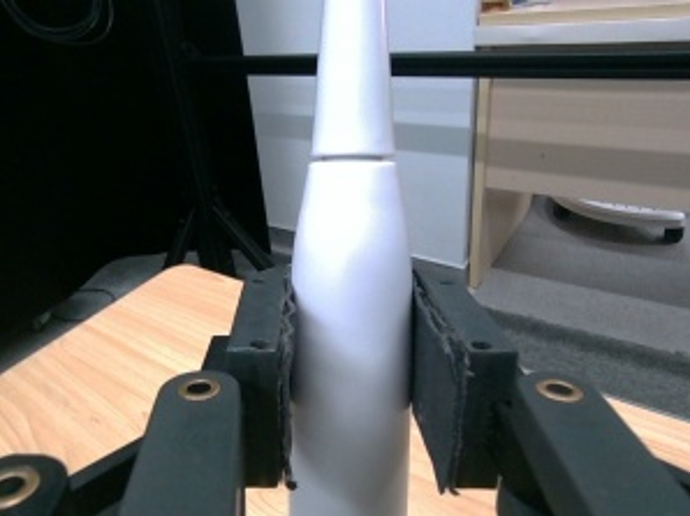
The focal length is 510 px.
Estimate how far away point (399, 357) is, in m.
0.095
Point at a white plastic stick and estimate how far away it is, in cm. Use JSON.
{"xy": [350, 262], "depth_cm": 9.0}
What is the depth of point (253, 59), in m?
1.153
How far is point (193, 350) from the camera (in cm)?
45.1
